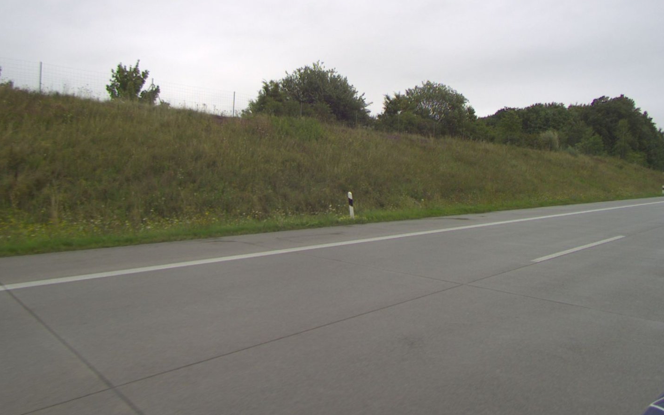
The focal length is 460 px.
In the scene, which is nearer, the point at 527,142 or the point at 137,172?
the point at 137,172

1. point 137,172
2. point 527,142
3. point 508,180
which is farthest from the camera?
point 527,142

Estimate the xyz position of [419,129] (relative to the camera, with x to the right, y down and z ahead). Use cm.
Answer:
(797, -688, 4314)

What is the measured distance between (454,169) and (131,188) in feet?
78.1

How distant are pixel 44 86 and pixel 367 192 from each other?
51.0ft

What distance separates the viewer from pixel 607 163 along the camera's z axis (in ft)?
232

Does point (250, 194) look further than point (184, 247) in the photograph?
Yes

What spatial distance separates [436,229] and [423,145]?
79.5 ft

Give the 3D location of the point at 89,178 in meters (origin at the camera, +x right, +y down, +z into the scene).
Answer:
(-8.09, -0.89, 14.86)

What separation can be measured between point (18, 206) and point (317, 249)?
869 cm

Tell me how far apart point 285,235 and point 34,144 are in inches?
391

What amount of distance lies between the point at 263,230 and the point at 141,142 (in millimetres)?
8802

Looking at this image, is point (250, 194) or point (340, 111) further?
point (340, 111)

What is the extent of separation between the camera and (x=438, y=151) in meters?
36.9

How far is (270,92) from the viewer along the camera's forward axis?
113ft

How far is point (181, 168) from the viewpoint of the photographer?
707 inches

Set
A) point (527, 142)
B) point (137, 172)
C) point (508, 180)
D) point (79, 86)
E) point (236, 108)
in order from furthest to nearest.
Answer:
point (527, 142) → point (508, 180) → point (236, 108) → point (79, 86) → point (137, 172)

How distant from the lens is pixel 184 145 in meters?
19.5

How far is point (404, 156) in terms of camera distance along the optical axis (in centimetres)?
3132

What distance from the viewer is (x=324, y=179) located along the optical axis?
22.5 meters

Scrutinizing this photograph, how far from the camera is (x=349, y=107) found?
38.1 m

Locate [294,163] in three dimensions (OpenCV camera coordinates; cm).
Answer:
(-183, -209, 2257)

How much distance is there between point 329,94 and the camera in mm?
36657
